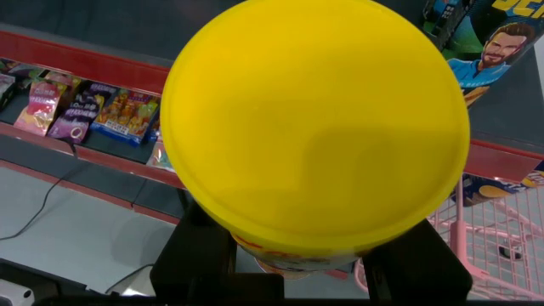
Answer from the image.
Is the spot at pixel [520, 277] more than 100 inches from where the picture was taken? no
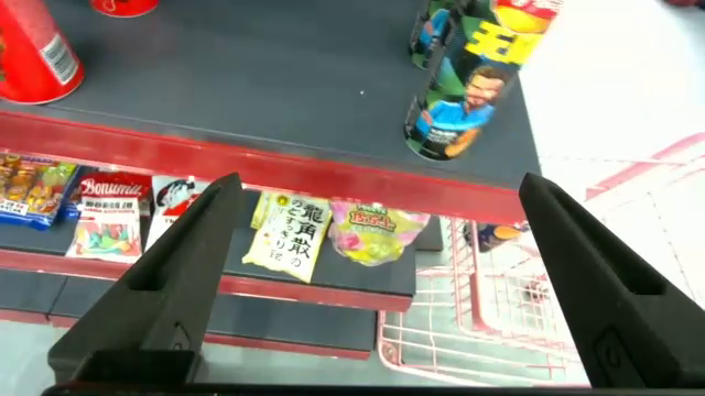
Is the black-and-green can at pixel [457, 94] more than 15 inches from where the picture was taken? no
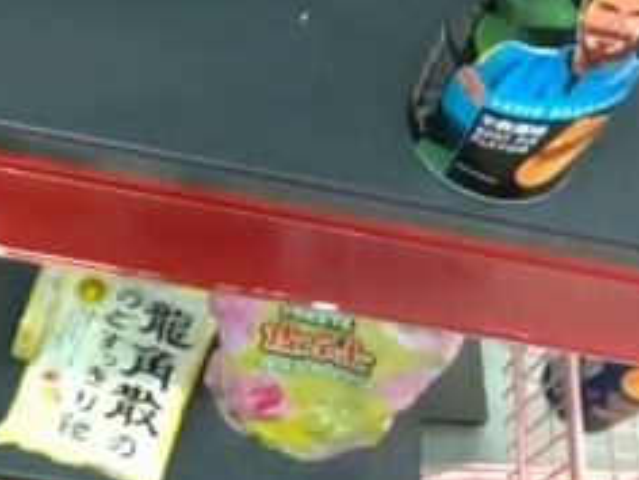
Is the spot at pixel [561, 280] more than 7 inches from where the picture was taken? yes
